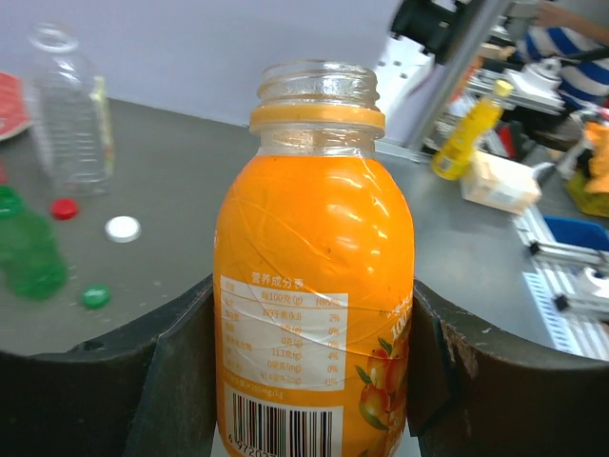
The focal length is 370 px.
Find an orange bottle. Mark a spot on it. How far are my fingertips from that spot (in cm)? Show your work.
Where the fingertips would meet: pixel (311, 277), depth: about 14.9 cm
Orange bottle: pixel (314, 243), depth: about 8.9 cm
Forward = object depth - fingertip depth = 8.9 - 14.9 = -6.0 cm
Right of the fingertips: about 0.0 cm
Down from the fingertips: about -1.6 cm
Total distance = sqrt(forward^2 + right^2 + down^2) = sqrt((-6.0)^2 + 0.0^2 + (-1.6)^2) = 6.2 cm
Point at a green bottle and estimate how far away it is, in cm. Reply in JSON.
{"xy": [34, 268], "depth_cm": 40.4}
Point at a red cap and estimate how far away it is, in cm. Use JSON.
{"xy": [64, 208], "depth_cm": 51.9}
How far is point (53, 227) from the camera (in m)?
0.508
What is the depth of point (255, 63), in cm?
72.6
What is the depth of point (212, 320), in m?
0.115
